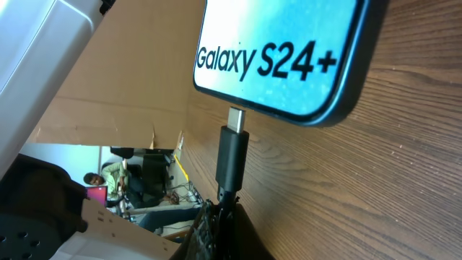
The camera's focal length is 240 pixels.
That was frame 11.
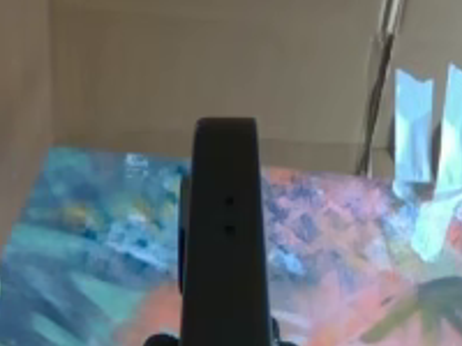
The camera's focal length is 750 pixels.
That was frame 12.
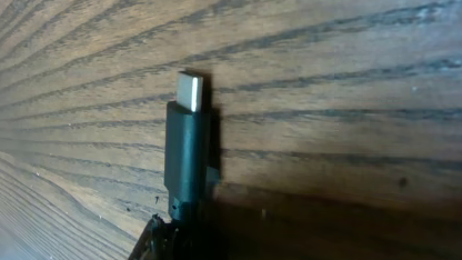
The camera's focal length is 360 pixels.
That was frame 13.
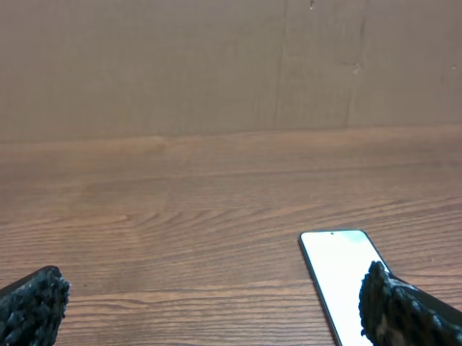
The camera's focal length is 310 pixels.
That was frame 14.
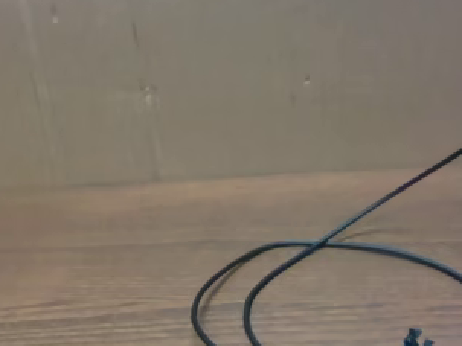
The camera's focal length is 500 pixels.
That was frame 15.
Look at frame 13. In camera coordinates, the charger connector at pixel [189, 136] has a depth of 7.6 centimeters.
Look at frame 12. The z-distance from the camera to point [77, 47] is 97.5 centimeters.
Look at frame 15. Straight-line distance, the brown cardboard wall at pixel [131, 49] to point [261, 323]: 37.1 centimeters.
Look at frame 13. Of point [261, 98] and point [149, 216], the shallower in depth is point [261, 98].
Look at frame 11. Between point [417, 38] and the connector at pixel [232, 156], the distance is 28.1 centimeters.
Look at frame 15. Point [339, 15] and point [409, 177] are 19.7 centimeters apart.
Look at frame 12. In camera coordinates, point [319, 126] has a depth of 103.6 centimeters.
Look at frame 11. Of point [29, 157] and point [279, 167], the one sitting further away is point [279, 167].
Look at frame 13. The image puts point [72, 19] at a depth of 10.2 centimeters.
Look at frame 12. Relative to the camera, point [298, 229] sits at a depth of 114.0 centimeters.
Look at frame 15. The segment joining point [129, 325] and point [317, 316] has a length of 14.7 centimeters.
